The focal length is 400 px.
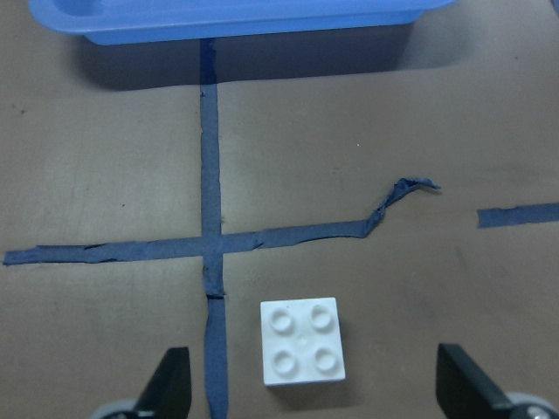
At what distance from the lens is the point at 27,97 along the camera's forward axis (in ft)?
0.80

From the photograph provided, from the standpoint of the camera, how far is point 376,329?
0.18m

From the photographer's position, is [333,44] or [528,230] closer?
[528,230]

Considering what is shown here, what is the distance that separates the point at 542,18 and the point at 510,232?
0.17 meters

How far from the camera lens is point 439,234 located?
0.663ft

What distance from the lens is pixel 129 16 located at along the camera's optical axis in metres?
0.22

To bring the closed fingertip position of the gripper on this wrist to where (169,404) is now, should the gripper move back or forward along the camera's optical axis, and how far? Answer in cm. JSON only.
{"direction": "back", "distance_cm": 4.1}

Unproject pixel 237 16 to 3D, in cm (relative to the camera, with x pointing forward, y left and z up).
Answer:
(22.5, 2.7, 10.6)

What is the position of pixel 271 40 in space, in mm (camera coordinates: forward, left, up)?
(261, 9, 107)

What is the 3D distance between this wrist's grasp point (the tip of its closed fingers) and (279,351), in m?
0.01

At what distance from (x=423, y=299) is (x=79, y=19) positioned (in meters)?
0.23

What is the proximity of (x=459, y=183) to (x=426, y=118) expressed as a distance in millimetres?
45

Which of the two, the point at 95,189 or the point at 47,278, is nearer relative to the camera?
the point at 47,278

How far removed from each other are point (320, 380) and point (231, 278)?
0.06 meters

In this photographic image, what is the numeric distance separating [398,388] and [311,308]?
5.2 centimetres

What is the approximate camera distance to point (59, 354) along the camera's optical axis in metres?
0.18

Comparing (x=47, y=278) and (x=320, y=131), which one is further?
(x=320, y=131)

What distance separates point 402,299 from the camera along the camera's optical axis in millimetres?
188

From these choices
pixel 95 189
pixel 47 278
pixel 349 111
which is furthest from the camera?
pixel 349 111

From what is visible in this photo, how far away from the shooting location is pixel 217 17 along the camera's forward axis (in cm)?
22.5

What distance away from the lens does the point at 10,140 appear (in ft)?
0.76

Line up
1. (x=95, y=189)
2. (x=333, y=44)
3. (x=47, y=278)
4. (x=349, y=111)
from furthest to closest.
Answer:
(x=333, y=44) → (x=349, y=111) → (x=95, y=189) → (x=47, y=278)

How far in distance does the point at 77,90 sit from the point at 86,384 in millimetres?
169

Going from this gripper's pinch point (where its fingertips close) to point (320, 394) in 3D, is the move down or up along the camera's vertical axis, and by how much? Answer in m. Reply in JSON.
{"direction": "down", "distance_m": 0.020}

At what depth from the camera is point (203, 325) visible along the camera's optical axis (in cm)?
18.4

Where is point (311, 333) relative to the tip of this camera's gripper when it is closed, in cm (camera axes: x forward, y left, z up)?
(0.4, 0.0, 0.8)

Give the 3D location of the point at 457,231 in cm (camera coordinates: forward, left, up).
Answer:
(20.3, -8.7, -1.3)
